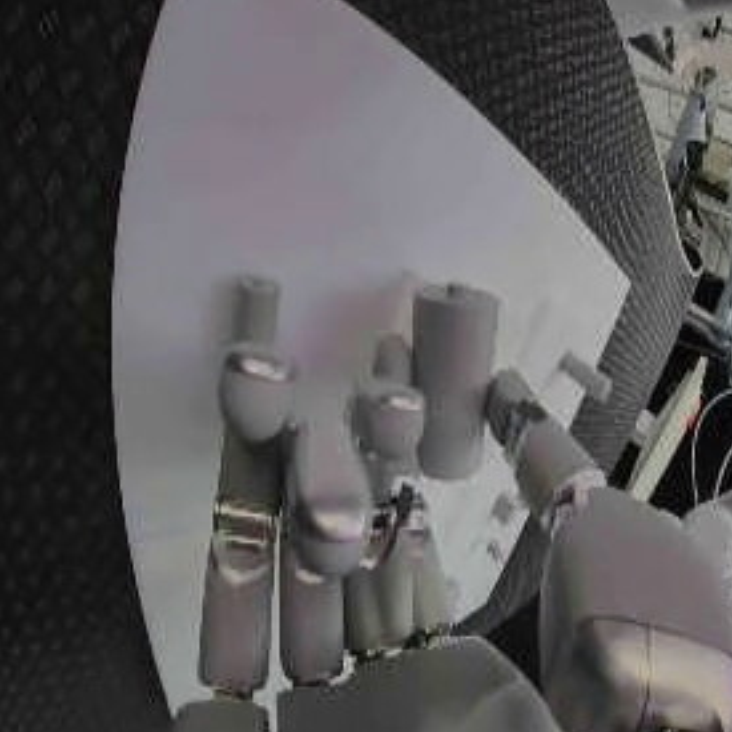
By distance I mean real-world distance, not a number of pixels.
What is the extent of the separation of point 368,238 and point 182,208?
68mm

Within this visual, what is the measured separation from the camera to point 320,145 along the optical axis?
117 mm

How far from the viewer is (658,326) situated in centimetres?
41.2

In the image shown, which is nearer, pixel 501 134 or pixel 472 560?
pixel 501 134

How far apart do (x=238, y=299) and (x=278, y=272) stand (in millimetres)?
16

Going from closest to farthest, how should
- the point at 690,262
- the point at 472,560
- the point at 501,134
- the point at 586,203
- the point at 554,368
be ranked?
the point at 501,134 < the point at 586,203 < the point at 554,368 < the point at 472,560 < the point at 690,262

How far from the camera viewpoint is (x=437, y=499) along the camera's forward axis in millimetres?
234

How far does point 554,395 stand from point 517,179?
0.17 m

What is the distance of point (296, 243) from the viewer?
0.13 meters

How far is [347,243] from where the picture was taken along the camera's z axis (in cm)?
13.7

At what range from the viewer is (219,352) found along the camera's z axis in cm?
12.7

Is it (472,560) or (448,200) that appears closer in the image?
(448,200)

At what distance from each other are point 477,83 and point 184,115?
11.4 centimetres

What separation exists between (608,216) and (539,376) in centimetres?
11.8

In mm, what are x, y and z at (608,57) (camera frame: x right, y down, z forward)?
(135, -163, 160)

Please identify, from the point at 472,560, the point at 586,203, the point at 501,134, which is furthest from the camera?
the point at 472,560

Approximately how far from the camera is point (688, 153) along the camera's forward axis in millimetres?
796

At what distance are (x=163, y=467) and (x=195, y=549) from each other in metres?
0.04

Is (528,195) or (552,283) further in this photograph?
(552,283)

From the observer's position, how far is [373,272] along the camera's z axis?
14.7 centimetres

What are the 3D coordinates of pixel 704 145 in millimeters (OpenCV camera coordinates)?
(1080, -682, 780)

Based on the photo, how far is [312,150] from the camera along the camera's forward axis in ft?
0.38

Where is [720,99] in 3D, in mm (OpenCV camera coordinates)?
(1076, -792, 683)
